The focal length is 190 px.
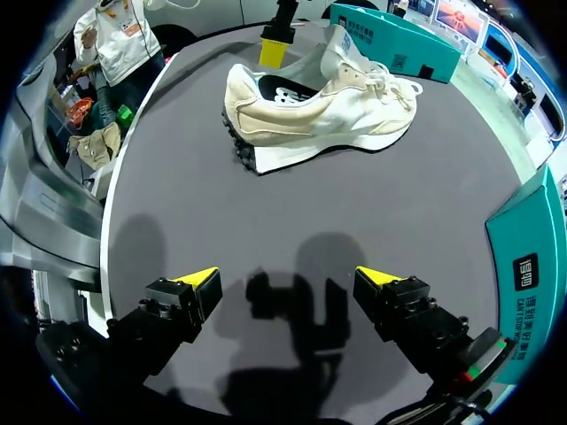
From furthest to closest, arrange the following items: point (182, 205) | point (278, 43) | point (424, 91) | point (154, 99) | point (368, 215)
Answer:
point (154, 99) → point (424, 91) → point (182, 205) → point (368, 215) → point (278, 43)

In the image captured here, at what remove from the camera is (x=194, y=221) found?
0.208 meters

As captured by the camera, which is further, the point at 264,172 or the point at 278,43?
the point at 264,172

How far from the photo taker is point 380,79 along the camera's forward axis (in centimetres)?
15.6

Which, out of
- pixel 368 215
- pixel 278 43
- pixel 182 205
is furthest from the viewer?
pixel 182 205

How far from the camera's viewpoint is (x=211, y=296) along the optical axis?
0.091 metres

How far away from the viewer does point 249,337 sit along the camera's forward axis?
153 mm

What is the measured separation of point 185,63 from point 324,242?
0.709 meters

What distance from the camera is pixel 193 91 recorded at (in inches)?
13.15

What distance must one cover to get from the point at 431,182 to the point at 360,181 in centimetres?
11.8

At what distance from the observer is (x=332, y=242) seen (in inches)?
7.45

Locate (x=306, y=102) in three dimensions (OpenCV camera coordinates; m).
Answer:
(0.018, -0.093, 0.155)

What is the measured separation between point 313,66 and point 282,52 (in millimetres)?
60

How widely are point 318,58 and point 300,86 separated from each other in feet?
0.136

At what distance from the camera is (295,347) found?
0.147 metres

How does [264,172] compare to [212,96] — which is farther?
[212,96]

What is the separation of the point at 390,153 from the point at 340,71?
14.1 cm

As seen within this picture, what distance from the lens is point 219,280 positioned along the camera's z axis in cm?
10.5

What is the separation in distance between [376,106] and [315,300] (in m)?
0.228

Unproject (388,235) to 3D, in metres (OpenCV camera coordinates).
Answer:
(0.113, 0.036, 0.186)

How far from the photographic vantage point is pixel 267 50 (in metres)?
0.128

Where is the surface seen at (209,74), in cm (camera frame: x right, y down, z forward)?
(-19.7, -32.6, 36.2)

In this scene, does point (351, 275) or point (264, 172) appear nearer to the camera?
point (351, 275)
